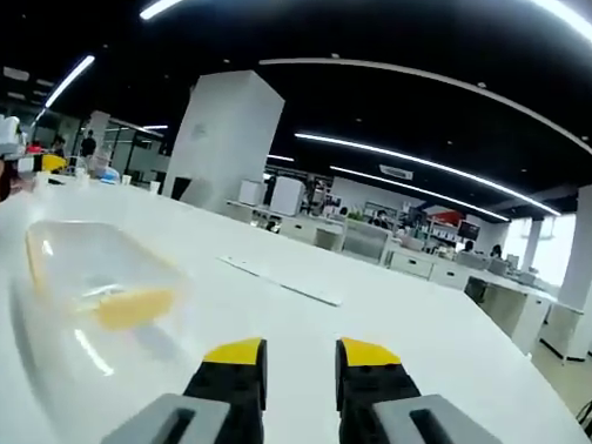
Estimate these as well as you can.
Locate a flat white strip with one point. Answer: [282, 282]
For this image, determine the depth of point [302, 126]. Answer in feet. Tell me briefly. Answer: Depth: 15.6 ft.
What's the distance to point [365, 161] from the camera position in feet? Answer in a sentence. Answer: The camera is 15.5 ft from point [365, 161].
